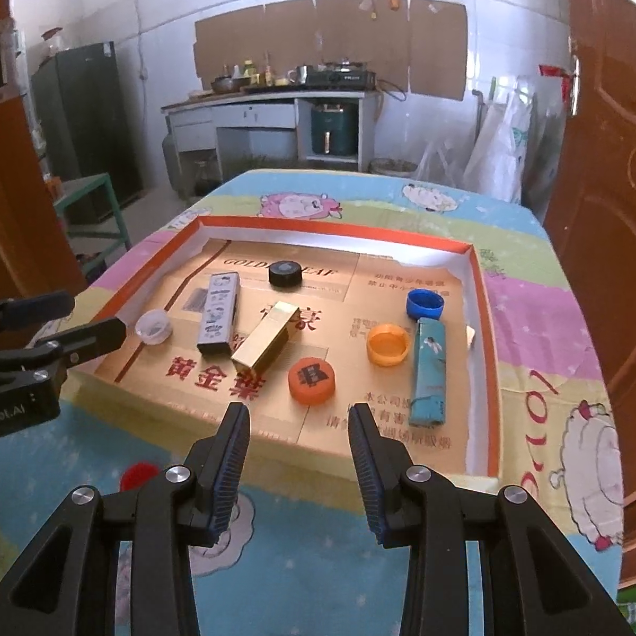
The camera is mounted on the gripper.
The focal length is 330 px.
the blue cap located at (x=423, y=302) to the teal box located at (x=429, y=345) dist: 1.9 in
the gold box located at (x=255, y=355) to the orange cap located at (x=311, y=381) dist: 1.6 in
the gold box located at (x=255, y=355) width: 0.9 in
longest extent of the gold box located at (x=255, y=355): 2.5 in
